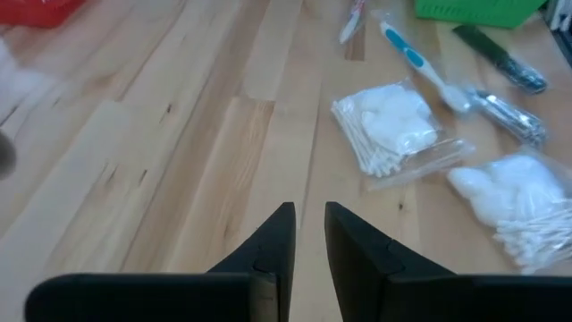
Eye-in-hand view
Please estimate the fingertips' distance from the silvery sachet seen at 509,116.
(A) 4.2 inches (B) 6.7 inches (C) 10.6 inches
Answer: C
